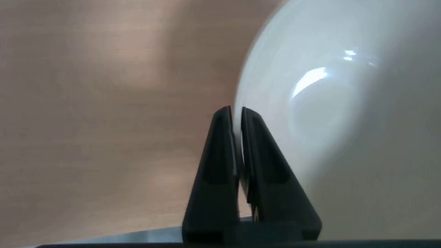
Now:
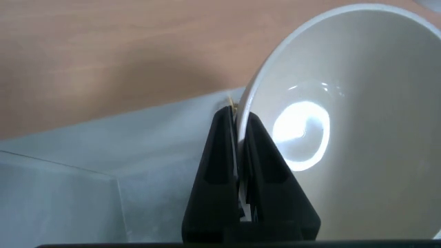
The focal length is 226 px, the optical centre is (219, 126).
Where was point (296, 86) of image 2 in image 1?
moved
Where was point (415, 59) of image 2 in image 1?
out of view
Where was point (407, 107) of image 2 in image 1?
out of view
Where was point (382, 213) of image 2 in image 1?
out of view
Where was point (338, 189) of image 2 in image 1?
out of view
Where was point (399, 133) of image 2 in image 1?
out of view
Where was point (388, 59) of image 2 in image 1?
out of view
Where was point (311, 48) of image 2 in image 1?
out of view
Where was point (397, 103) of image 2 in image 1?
out of view
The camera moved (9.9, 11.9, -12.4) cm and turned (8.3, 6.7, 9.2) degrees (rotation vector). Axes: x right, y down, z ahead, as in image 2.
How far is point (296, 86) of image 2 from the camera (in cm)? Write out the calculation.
Same point in image 1: it moved, so can't triangulate
Depth ≈ 15.4 cm
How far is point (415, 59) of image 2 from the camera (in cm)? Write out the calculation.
Same point in image 1: out of view, so can't triangulate
Depth ≈ 12.4 cm
